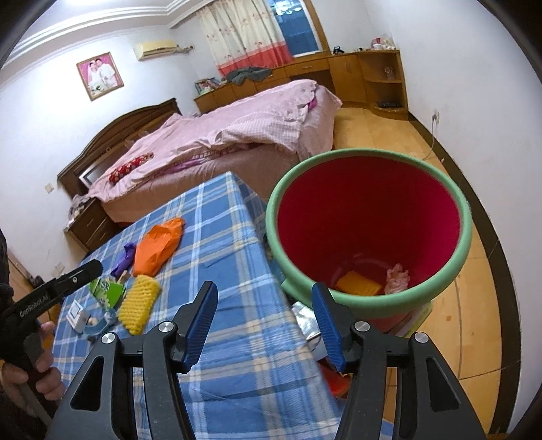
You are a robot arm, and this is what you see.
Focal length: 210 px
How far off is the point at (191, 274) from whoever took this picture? ~10.0 inches
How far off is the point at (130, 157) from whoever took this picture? ~69.0 inches
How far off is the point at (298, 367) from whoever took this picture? ~5.3 inches
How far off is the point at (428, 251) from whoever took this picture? ~10.2 inches
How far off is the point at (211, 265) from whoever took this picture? ~10.0 inches
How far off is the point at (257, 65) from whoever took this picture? ~100.1 inches
